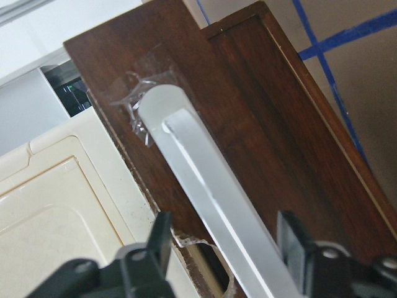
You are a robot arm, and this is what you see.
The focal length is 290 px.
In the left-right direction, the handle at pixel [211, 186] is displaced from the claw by 7 millimetres to the left.
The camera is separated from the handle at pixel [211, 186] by 142 millimetres.
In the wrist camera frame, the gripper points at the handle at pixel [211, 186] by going up.
